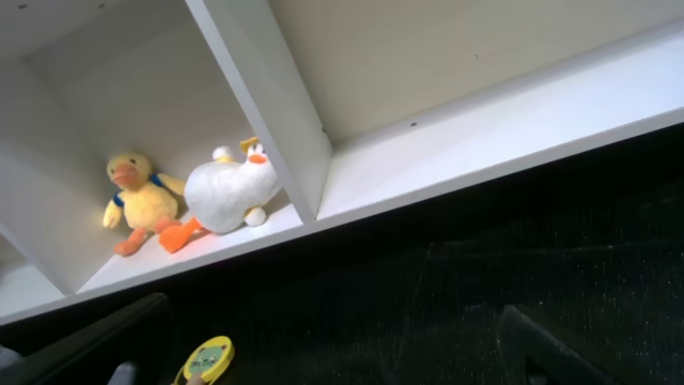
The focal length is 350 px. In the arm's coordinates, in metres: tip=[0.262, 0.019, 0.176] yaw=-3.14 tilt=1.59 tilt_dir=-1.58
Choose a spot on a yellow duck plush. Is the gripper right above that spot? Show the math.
Yellow duck plush: pixel (143, 199)
Spot straight below the gripper: below the picture
Error right in the picture ≈ -0.297 m
Error up in the picture ≈ 0.324 m
Picture right, in the arm's axes = (cos(yaw), sin(yaw)) = (cos(-3.14), sin(-3.14)) = (-1.000, -0.002)
Picture up, in the arm's axes = (-sin(yaw), cos(yaw)) = (0.002, -1.000)
Move = error right * picture right + error up * picture up = -0.297 * (-1.000, -0.002) + 0.324 * (0.002, -1.000) = (0.298, -0.323) m
New position = tip + move = (0.262, 0.019) + (0.298, -0.323) = (0.560, -0.304) m
Length of the move = sqrt(0.298^2 + (-0.323)^2) = 0.439 m
Lined up (within 0.02 m)? 0.439 >= 0.02, so no
